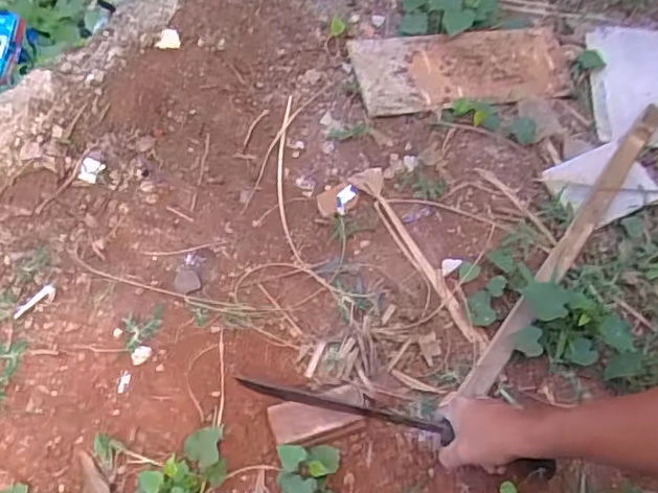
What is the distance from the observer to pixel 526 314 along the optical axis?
2.823 feet

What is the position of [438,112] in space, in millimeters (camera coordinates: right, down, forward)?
(175, -215, 1033)

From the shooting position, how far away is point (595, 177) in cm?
100.2

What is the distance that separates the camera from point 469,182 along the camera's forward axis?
1.006 metres

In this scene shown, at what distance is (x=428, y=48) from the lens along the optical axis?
109.4 centimetres

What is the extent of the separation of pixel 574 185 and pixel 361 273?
14.43 inches

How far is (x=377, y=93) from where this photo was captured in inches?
40.66

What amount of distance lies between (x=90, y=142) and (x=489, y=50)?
2.215 ft

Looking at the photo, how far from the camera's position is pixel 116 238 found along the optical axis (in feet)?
2.901

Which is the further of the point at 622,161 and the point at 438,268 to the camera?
the point at 622,161

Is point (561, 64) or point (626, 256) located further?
point (561, 64)

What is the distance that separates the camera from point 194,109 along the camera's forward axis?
3.182ft

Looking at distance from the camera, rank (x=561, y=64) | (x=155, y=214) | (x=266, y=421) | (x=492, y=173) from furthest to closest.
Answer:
(x=561, y=64) → (x=492, y=173) → (x=155, y=214) → (x=266, y=421)

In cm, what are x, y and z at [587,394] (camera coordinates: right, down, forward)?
(33.5, 19.2, 84.0)

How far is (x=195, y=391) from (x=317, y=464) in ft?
0.619

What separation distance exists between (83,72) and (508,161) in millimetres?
672

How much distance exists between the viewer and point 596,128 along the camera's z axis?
108.0cm

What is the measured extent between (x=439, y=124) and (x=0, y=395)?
730 mm

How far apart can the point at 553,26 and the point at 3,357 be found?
1.052 meters

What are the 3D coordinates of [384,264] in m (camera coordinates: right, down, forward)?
(0.078, 0.026, 0.908)

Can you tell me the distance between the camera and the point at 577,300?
33.45 inches

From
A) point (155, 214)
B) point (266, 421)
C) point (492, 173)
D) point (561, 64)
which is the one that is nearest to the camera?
point (266, 421)

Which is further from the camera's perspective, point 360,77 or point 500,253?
point 360,77
